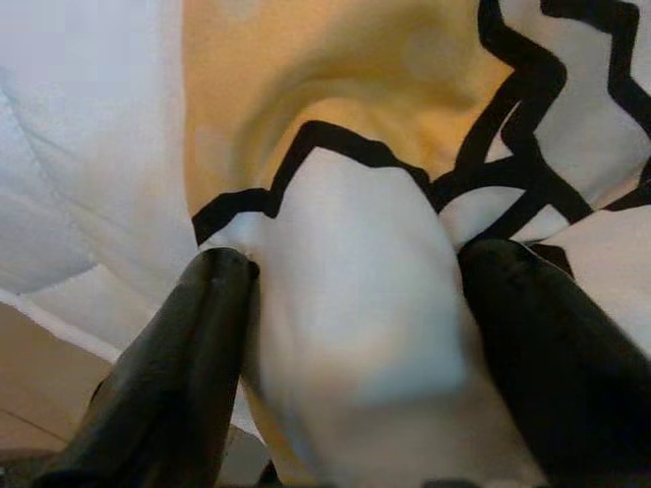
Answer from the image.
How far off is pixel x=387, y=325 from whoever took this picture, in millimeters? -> 71 mm
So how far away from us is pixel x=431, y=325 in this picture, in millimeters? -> 74 mm
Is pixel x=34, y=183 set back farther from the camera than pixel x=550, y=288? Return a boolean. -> true
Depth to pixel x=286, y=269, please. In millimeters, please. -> 80 mm
